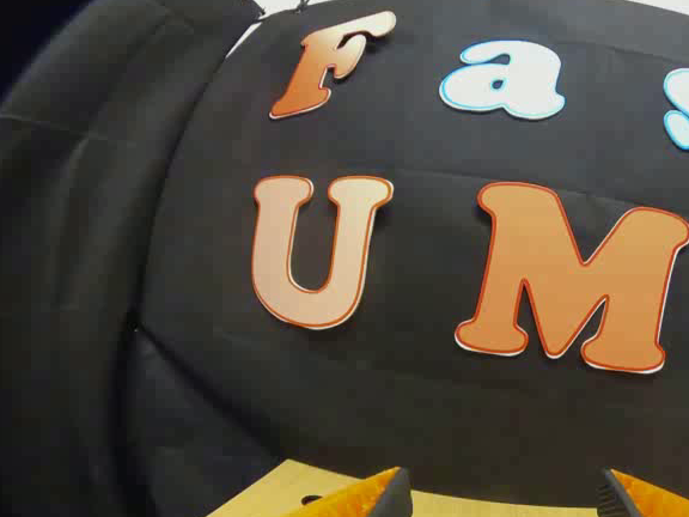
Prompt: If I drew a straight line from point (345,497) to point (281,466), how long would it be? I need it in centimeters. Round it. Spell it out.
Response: Eighty-one centimetres.

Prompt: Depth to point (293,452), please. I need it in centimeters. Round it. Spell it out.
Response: Seventy-nine centimetres.

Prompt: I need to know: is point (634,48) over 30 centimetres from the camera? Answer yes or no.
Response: Yes.

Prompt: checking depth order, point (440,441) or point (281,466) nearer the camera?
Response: Point (440,441).

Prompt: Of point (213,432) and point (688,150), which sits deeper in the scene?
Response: Point (213,432).

